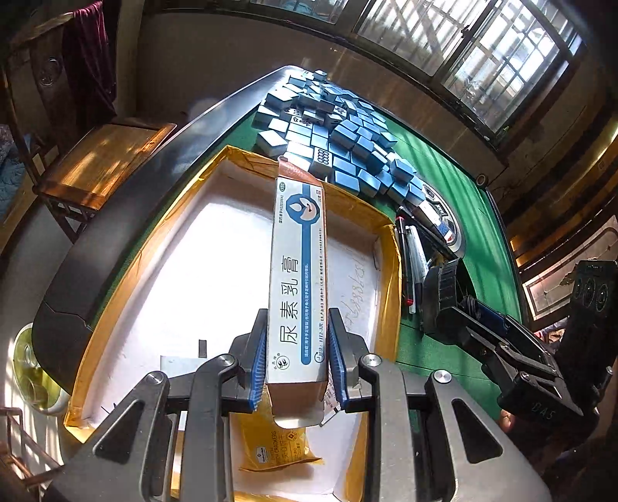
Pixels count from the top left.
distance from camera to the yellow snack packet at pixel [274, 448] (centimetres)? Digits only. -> 12.8
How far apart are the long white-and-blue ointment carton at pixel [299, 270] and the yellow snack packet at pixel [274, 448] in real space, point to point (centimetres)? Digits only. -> 13.4
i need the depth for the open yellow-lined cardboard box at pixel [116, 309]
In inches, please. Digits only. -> 5.3
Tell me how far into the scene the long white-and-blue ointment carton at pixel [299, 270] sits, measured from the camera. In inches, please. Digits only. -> 4.3
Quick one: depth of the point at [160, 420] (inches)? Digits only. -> 1.9
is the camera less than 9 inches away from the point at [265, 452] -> yes
